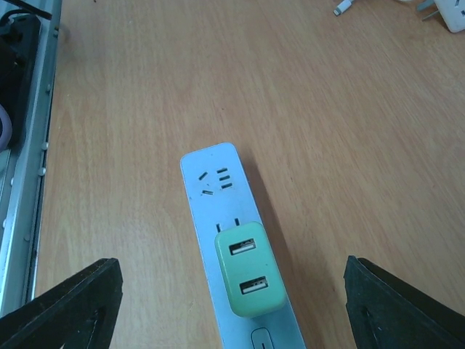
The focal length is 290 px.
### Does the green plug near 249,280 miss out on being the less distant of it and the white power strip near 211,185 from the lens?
no

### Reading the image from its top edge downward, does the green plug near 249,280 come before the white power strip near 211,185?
no

